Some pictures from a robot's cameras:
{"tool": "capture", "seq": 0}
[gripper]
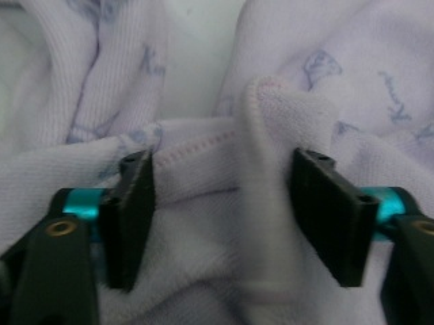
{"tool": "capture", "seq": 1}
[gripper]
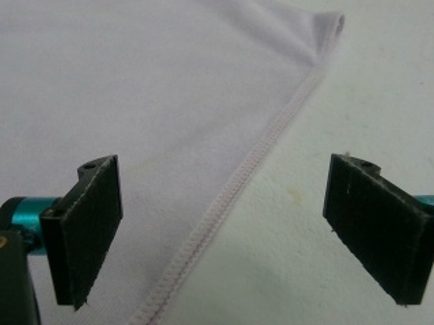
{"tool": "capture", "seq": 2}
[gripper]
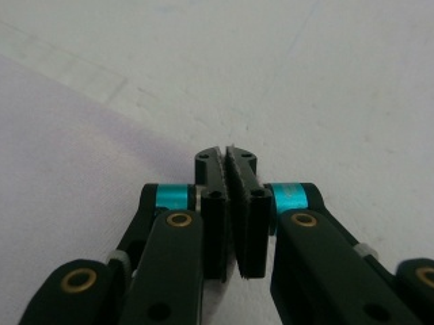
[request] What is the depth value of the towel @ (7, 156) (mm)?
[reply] 145
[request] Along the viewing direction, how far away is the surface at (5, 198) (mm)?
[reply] 135
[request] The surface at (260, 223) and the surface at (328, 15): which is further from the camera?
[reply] surface at (328, 15)
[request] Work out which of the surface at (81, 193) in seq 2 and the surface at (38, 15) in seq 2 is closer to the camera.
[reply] surface at (81, 193) in seq 2
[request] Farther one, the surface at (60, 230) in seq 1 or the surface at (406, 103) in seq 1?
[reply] surface at (406, 103) in seq 1
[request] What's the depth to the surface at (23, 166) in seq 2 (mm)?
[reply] 143
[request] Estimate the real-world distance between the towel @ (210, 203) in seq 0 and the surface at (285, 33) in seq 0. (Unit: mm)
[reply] 91
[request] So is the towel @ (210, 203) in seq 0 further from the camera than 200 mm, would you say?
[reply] no
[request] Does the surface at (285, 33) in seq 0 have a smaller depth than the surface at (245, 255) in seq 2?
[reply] no
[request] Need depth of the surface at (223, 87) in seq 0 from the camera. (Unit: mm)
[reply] 133
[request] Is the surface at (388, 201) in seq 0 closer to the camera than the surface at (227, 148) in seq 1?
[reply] yes
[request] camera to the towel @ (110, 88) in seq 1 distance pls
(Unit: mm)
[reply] 201
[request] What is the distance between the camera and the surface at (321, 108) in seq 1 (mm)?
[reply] 202
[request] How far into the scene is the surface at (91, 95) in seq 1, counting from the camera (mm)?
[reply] 196
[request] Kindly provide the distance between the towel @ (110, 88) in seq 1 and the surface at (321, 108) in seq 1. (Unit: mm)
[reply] 144
